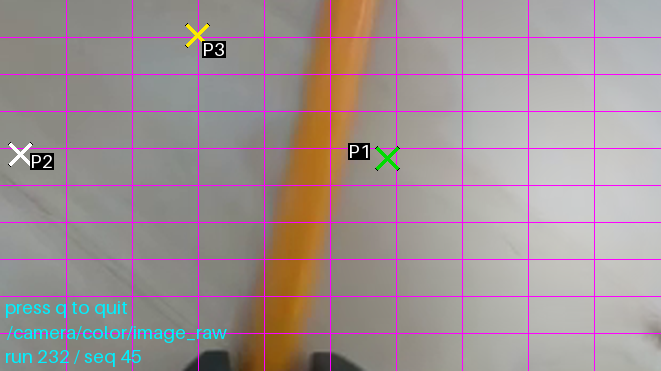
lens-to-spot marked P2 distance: 10 cm.
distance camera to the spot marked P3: 11 cm.
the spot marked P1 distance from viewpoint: 11 cm.
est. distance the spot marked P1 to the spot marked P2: 6 cm.
